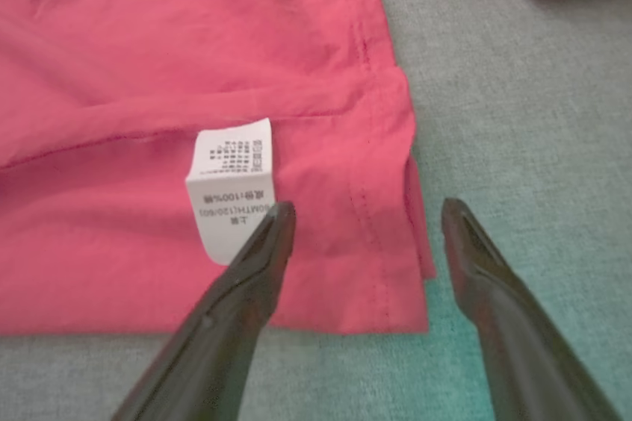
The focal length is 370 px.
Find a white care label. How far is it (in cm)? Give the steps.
Position in the image: (230, 186)
Opposite edges: (189, 194), (273, 190)
Apparent size = √((273 - 189)² + (194 - 190)²) = 84 px
Actual size ≈ 2.5 cm
Distance = focal length · actual size / apparent size = 370 · 2.5 / 84 = 11.0 cm
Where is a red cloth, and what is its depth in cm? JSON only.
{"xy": [64, 71], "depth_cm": 17.9}
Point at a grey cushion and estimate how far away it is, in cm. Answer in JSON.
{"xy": [628, 102], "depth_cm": 14.8}
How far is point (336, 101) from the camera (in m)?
0.141
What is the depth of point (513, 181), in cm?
13.8
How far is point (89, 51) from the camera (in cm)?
19.0
